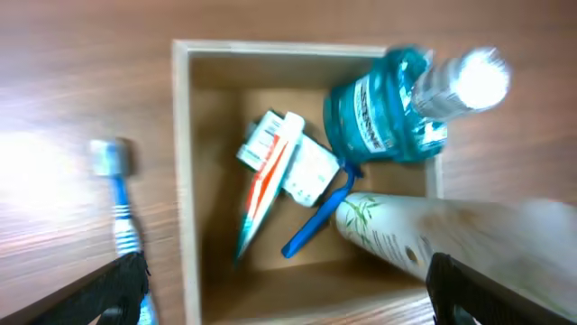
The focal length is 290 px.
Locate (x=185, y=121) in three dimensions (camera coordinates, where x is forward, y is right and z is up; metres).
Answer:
(0.189, -0.067, 0.027)

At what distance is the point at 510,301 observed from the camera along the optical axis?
0.207ft

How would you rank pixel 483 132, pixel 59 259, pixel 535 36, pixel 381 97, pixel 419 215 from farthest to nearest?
pixel 535 36, pixel 483 132, pixel 59 259, pixel 381 97, pixel 419 215

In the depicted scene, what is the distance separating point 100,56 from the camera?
0.267m

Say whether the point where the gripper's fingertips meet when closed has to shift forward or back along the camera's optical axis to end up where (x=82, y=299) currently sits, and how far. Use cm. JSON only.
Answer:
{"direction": "back", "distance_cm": 2.9}

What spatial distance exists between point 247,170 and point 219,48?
5.15 inches

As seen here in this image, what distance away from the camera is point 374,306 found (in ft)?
0.684

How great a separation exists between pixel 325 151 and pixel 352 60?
0.091 meters

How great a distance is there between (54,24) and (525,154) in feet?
1.773

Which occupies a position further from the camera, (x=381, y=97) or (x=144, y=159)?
(x=144, y=159)

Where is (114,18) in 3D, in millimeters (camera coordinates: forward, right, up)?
(270, -164, 135)

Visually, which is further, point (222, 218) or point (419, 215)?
point (222, 218)

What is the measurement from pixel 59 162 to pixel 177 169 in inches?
3.92

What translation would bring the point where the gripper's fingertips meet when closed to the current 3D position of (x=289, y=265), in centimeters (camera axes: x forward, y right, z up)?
(20.4, 0.1, -7.1)

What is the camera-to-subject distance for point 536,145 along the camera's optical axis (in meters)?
0.380

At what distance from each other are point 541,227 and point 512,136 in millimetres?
328

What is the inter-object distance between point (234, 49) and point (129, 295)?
6.20 inches

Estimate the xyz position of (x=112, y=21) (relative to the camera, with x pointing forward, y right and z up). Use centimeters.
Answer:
(27.0, -16.5, 13.3)

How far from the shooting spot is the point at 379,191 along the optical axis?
12.13 inches

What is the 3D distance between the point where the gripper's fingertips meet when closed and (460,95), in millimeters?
119

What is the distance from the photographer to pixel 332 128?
0.282 m

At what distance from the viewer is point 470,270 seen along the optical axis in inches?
3.06

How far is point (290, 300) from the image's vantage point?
8.63 inches

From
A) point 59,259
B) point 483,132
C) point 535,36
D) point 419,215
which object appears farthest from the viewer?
point 535,36

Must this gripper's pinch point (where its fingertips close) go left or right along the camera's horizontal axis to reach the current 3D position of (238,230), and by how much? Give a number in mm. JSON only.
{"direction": "left", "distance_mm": 49}

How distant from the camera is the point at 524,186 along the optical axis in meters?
0.373

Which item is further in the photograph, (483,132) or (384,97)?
(483,132)
